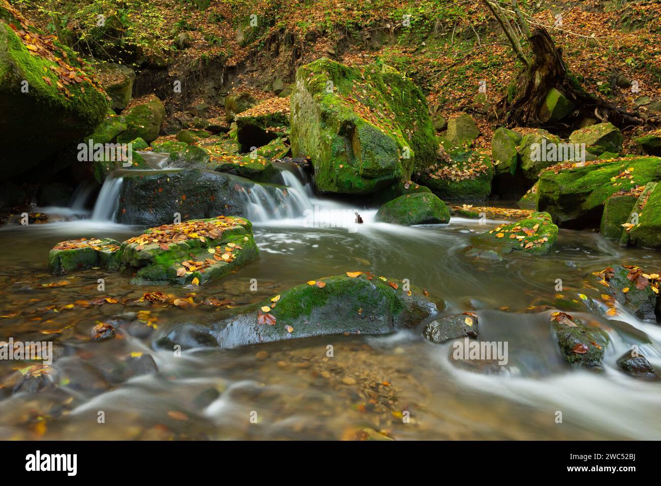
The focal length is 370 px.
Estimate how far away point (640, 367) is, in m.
3.367
